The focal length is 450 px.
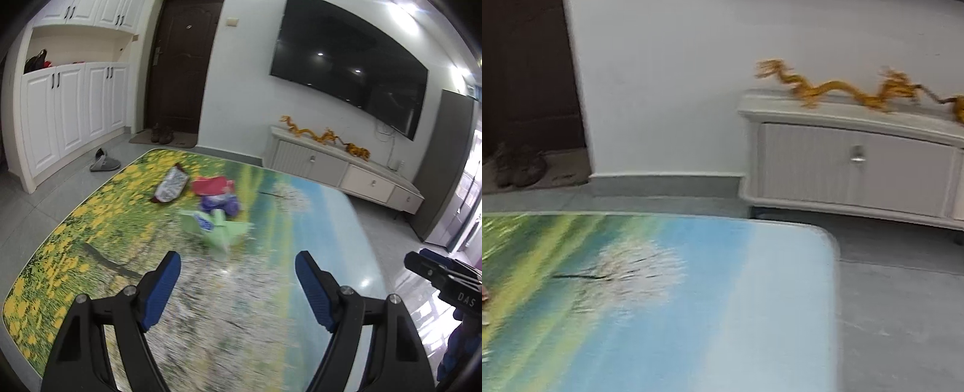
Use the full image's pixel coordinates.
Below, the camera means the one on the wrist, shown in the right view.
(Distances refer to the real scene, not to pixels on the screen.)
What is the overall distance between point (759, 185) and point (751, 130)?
16.8cm

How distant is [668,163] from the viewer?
164.8cm

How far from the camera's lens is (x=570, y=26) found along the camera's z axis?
4.840 ft

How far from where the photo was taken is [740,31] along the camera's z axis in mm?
1412

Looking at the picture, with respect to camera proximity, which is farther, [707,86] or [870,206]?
[707,86]

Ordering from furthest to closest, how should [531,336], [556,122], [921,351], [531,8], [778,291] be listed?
1. [556,122]
2. [531,8]
3. [921,351]
4. [778,291]
5. [531,336]

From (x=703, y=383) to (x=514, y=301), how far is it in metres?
0.197

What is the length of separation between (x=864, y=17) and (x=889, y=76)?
0.214 m

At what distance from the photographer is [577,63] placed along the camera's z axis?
153.1 centimetres

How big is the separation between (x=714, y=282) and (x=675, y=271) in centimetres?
4.0

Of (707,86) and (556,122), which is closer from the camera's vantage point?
(707,86)

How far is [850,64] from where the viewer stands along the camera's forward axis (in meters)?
1.395

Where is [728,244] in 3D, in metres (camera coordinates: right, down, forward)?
(0.005, 0.047, 0.437)

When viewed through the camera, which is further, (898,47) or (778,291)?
(898,47)

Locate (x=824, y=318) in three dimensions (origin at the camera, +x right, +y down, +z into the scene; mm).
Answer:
(80, 91, 335)

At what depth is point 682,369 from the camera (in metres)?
0.285

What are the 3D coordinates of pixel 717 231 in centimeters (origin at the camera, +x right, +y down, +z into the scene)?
(-0.6, 3.7, 45.8)

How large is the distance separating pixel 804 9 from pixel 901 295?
90.6cm

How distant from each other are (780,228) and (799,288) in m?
0.104

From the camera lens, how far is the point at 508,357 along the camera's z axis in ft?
0.965

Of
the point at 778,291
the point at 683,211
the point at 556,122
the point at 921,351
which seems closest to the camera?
the point at 778,291

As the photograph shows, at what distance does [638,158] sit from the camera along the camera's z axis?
5.445ft

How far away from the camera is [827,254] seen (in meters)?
0.419
